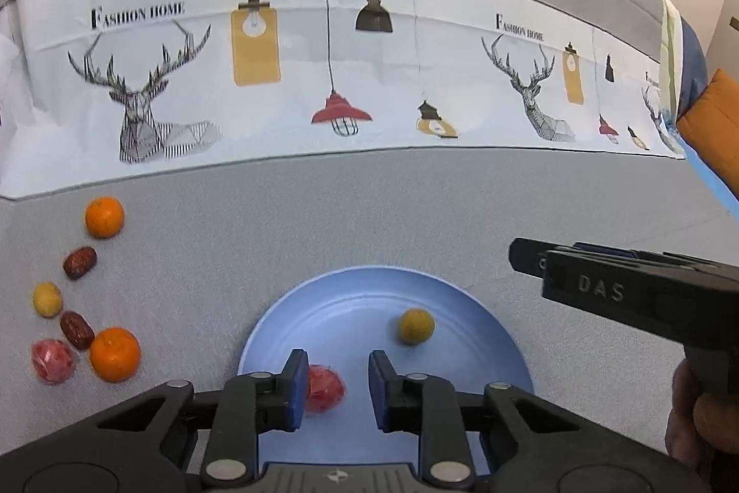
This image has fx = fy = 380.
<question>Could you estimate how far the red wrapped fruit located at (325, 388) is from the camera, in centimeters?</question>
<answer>21.9 cm</answer>
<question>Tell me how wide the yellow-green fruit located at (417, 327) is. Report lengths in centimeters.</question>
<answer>2.8 cm</answer>
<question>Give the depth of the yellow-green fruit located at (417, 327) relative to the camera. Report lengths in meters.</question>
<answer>0.268 m</answer>
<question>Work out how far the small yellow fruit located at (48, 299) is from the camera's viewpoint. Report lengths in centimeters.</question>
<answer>22.8 cm</answer>
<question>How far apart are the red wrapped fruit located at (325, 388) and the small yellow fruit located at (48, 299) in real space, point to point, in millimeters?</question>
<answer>219 mm</answer>
